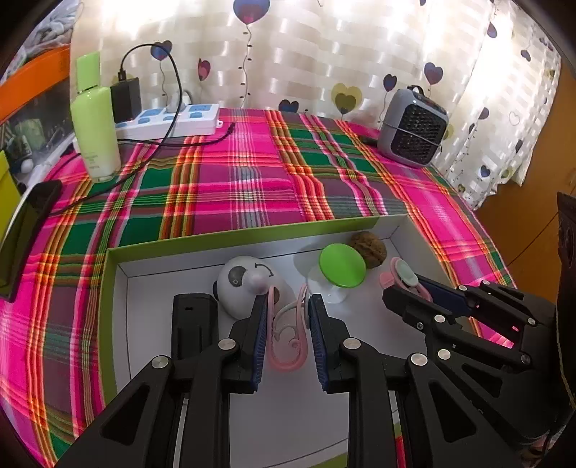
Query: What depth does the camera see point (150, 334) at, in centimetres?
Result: approx. 11.4 centimetres
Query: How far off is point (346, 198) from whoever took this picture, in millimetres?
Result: approx. 232 millimetres
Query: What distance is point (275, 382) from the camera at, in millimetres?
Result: approx. 115 millimetres
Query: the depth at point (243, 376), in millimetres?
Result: approx. 65 millimetres
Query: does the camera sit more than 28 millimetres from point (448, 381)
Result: yes
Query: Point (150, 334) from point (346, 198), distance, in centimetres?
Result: approx. 22.0 centimetres
